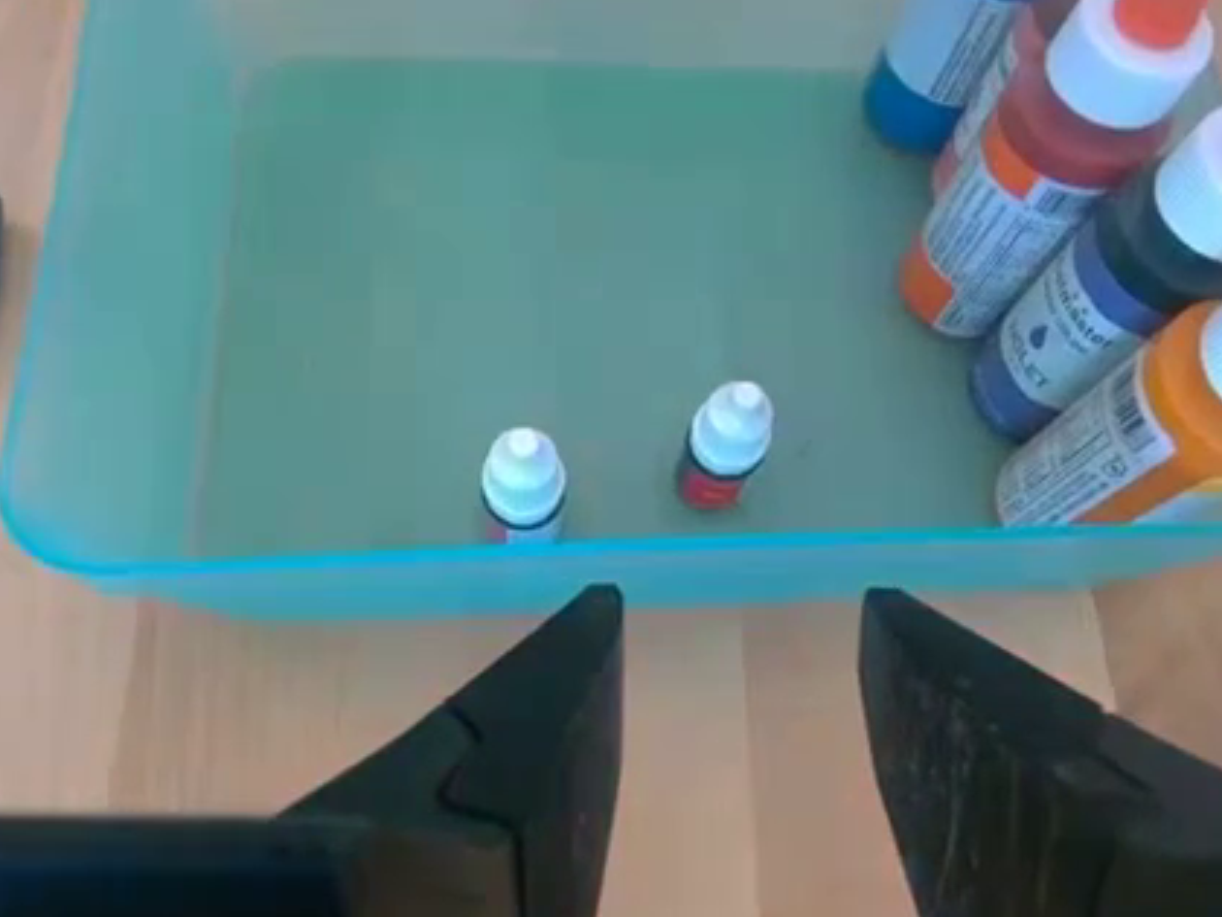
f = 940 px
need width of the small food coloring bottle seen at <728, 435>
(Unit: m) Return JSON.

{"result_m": 0.018}

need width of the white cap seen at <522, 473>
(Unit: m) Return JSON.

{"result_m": 0.017}

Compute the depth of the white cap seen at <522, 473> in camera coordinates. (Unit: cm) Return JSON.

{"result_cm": 19.4}

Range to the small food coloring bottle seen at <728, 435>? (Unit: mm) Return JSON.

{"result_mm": 205}

